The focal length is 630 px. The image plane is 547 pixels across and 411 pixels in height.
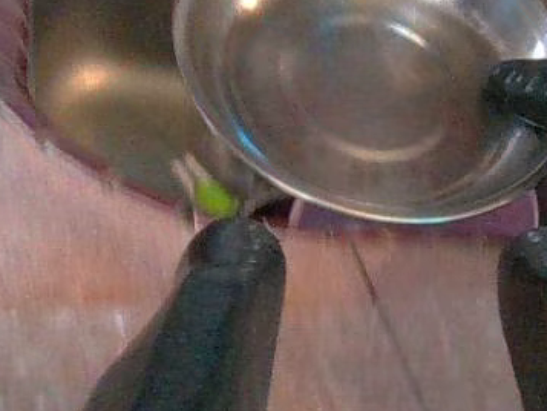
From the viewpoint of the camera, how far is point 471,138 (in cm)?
25.3

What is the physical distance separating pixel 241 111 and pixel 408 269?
0.09 meters

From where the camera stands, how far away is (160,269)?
0.508 feet

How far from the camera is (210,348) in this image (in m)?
0.07

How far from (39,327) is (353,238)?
0.09m

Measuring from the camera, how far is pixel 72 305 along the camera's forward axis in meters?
0.14

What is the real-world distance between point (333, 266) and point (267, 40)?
11.5 cm

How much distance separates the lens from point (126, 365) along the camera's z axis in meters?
0.07

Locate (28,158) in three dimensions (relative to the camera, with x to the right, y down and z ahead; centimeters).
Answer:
(-6.3, -1.2, 16.9)

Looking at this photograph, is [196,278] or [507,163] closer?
[196,278]

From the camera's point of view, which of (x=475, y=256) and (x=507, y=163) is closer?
(x=475, y=256)

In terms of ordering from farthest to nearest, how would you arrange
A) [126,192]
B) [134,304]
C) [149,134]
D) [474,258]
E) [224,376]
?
1. [149,134]
2. [474,258]
3. [126,192]
4. [134,304]
5. [224,376]

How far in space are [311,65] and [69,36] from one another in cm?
20.5

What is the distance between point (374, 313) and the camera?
0.17 m

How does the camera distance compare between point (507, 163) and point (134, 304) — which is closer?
point (134, 304)

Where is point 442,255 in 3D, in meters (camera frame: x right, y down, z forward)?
(0.054, 0.016, 0.194)

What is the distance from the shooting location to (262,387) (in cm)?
7.8

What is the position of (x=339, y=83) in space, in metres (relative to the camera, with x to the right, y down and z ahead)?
(0.028, -0.051, 0.261)

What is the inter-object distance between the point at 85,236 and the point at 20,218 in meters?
0.01

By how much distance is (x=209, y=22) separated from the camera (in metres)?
0.24

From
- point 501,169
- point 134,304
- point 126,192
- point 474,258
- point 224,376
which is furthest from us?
point 501,169

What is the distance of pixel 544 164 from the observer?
0.22 m
